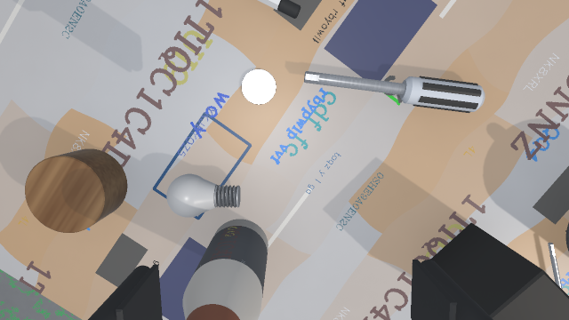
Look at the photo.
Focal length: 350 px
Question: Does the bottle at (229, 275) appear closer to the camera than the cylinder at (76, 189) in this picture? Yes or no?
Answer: yes

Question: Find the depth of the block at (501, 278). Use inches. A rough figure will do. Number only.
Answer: 8

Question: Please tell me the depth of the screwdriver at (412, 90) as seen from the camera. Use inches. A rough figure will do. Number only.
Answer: 9

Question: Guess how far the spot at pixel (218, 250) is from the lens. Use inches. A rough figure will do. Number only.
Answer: 9

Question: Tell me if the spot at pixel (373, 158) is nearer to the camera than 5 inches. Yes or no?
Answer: no

